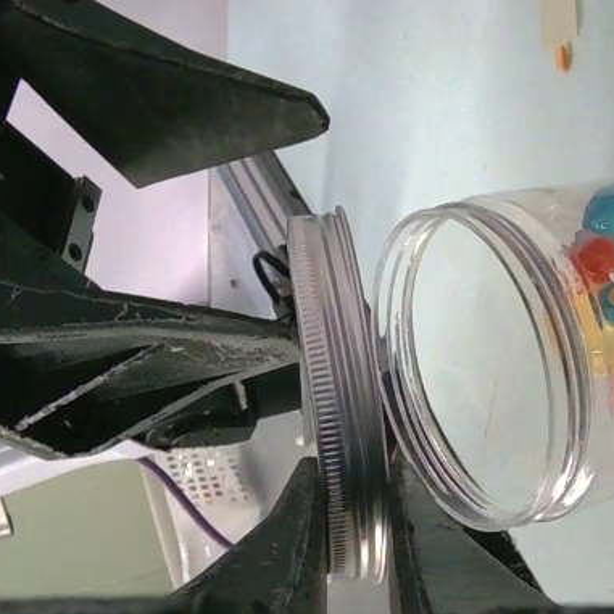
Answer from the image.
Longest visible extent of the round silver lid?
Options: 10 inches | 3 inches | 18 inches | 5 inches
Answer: 3 inches
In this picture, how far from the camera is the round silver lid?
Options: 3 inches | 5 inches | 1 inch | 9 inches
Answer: 5 inches
